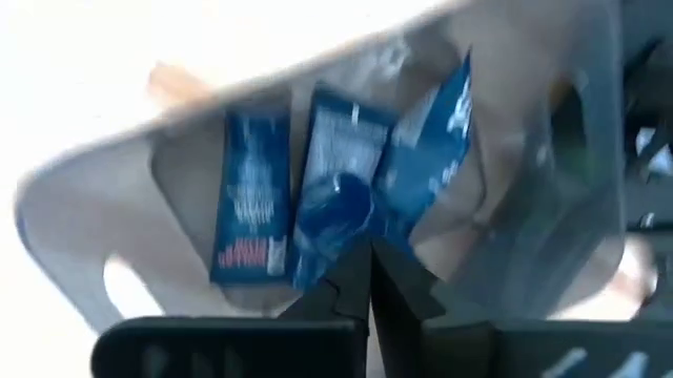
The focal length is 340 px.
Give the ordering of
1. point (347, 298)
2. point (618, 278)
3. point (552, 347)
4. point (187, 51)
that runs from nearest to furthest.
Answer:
point (552, 347) < point (347, 298) < point (187, 51) < point (618, 278)

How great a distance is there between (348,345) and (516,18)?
21.3 cm

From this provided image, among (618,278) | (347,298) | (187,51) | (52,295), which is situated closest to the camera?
(347,298)

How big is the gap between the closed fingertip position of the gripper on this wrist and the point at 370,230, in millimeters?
60

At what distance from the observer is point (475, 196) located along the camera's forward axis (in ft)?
0.711

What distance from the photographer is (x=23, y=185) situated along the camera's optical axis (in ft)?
0.523

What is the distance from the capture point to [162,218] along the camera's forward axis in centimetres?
17.8

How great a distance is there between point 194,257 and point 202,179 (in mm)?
46

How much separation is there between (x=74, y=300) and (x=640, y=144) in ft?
1.028

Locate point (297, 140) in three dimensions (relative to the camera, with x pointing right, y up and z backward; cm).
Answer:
(-2.1, 2.7, -18.0)

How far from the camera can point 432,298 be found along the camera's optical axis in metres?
0.064

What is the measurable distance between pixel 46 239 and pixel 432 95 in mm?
206

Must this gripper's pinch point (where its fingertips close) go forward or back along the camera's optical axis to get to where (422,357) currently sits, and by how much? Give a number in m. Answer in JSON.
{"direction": "back", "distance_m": 0.051}

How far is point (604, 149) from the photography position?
196 millimetres

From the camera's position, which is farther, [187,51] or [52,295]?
[52,295]

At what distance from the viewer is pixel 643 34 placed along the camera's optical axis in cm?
18.7

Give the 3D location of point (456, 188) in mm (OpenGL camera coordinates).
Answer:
(74, 1, -212)

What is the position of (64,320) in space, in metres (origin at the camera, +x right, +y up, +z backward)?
(-0.148, -0.071, -0.183)

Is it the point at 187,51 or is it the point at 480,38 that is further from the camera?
the point at 480,38

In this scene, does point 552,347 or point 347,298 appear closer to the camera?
point 552,347

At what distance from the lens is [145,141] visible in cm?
16.6

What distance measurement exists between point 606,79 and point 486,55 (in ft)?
0.227

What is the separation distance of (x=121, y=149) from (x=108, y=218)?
0.037 m

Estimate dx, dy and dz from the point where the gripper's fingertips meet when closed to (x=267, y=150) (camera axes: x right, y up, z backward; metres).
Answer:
(-0.043, 0.037, -0.052)

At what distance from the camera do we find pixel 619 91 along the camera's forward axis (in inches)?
7.04

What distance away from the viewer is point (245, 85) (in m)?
0.168

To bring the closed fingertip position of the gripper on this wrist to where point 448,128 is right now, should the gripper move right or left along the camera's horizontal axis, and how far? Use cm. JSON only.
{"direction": "right", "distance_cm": 4.4}
